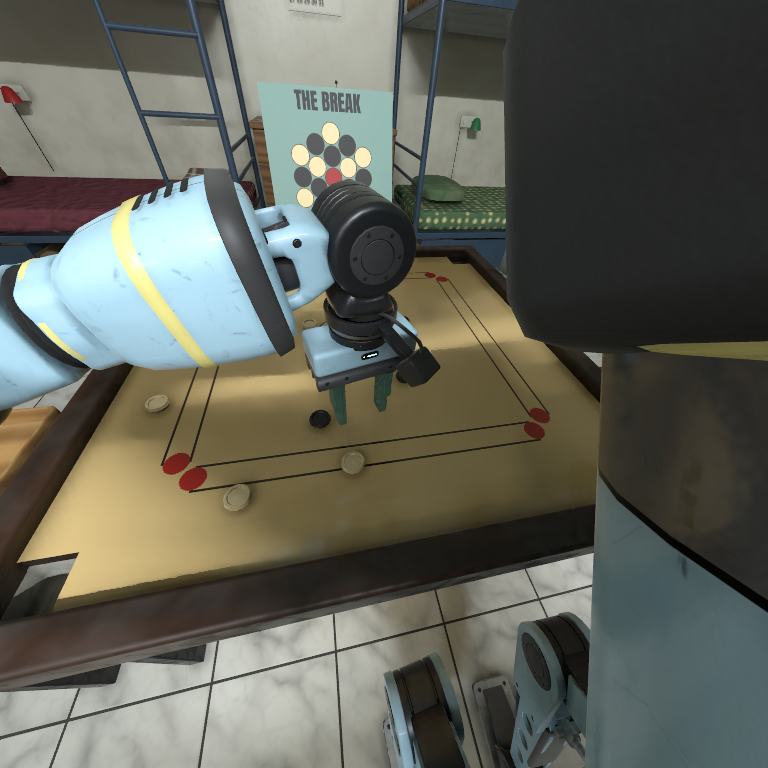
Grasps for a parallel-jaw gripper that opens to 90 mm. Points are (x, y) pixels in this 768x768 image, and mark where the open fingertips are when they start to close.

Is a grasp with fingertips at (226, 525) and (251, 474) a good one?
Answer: No

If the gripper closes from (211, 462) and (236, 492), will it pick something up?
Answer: No

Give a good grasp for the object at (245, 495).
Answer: [[235, 474], [241, 526]]

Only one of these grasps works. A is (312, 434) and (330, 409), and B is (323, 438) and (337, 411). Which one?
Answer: A

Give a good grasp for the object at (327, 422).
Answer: [[315, 437], [326, 406]]

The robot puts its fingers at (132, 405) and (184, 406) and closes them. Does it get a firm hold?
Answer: Yes

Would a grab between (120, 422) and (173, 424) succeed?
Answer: No

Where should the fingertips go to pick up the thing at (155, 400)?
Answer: [[137, 400], [179, 410]]

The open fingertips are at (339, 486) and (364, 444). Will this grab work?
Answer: Yes

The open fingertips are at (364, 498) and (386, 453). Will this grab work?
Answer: No

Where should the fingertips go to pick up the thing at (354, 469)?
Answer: [[332, 465], [373, 463]]

